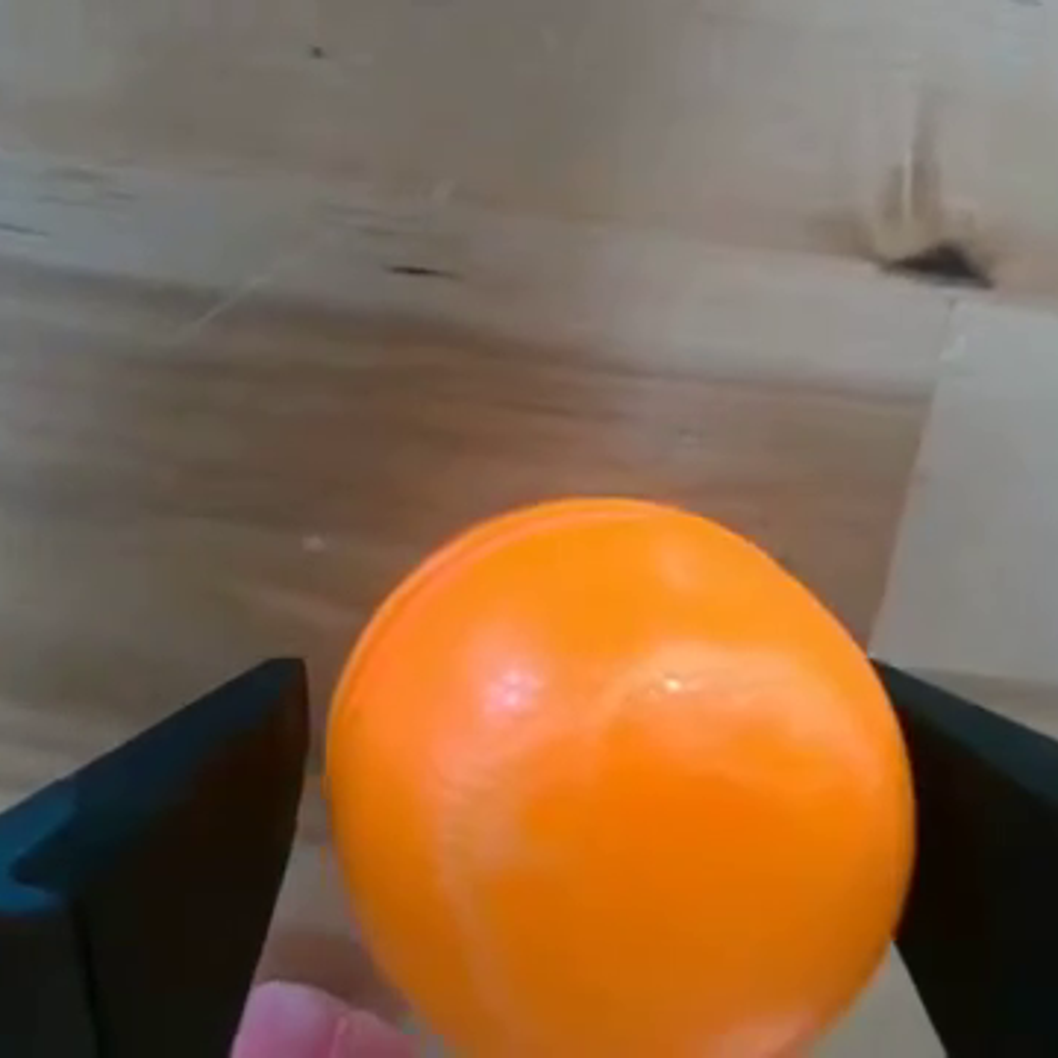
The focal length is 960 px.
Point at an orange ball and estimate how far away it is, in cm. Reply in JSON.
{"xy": [621, 774], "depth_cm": 7.2}
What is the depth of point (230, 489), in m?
0.11
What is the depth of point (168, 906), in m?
0.07
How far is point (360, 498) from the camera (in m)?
0.11
